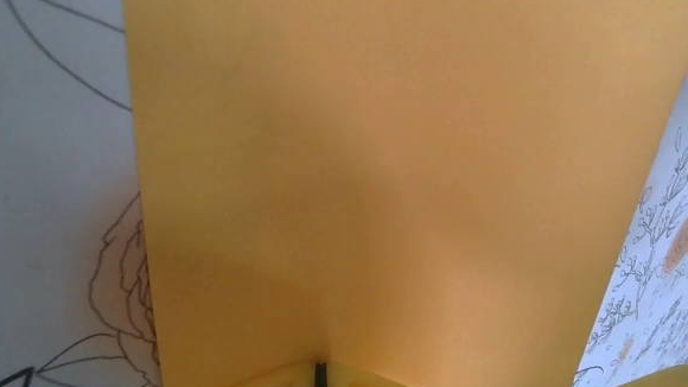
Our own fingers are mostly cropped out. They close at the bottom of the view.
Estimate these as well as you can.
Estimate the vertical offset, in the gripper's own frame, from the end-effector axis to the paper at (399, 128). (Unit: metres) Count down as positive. -0.051
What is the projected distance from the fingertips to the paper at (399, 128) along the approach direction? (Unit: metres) 0.007
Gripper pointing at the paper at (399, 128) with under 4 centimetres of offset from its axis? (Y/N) N.
